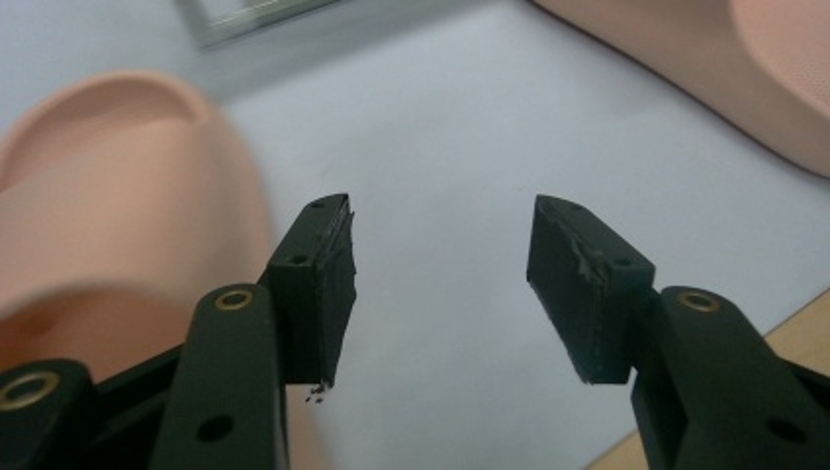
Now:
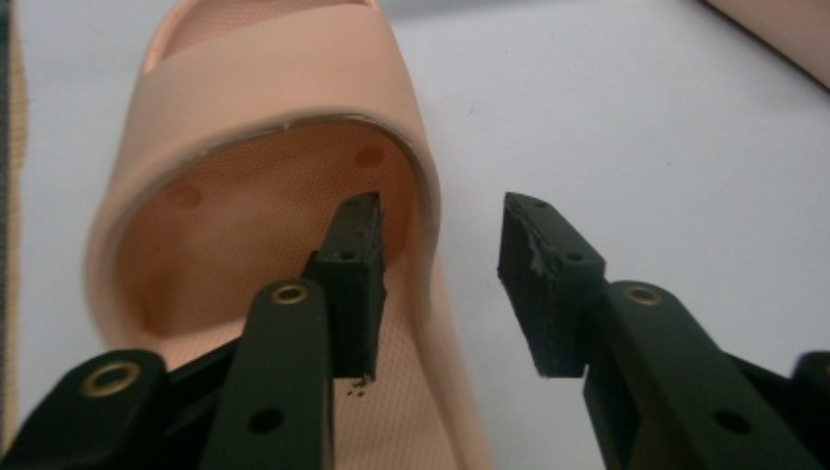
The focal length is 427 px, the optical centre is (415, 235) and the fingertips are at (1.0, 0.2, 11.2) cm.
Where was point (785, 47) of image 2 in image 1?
[623, 47]
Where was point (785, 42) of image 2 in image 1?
[621, 41]
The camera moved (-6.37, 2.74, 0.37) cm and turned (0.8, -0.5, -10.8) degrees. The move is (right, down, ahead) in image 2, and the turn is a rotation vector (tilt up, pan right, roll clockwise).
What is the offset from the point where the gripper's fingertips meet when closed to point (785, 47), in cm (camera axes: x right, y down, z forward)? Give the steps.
Same point in image 1: (623, 47)
Lens distortion: small
Corrected for the turn = (623, 47) rotated by (-0.8, 0.5, 10.8) degrees = (658, 96)
Shift in x = 658 - 785 = -127 px
Pixels from centre = 658 - 415 = 243 px
Depth = (focal length * move right - pixels from centre * move ahead) / shift = (427 * (-6.37) - 243 * 0.37) / (-127) = (-2719.99 - 89.91) / (-127) = -2809.9 / (-127) = 22.1 cm
Right of the camera ≈ 19.4 cm
Down from the camera ≈ -9.8 cm
Offset = (right, down, depth) - fingertips = (19.4, -9.8, 22.1) - (1.0, 0.2, 11.2) = (18.4, -10.0, 10.9) cm
Between the fingers? no
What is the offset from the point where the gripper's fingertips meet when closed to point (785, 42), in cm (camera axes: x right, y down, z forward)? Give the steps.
Same point in image 1: (621, 41)
Lens distortion: small
Corrected for the turn = (621, 41) rotated by (-0.8, 0.5, 10.8) degrees = (657, 89)
Shift in x = 657 - 785 = -128 px
Pixels from centre = 657 - 415 = 242 px
Depth = (focal length * move right - pixels from centre * move ahead) / shift = (427 * (-6.37) - 242 * 0.37) / (-128) = (-2719.99 - 89.54) / (-128) = -2809.53 / (-128) = 21.9 cm
Right of the camera ≈ 19.2 cm
Down from the camera ≈ -10.1 cm
Offset = (right, down, depth) - fingertips = (19.2, -10.1, 21.9) - (1.0, 0.2, 11.2) = (18.2, -10.3, 10.7) cm
Between the fingers? no
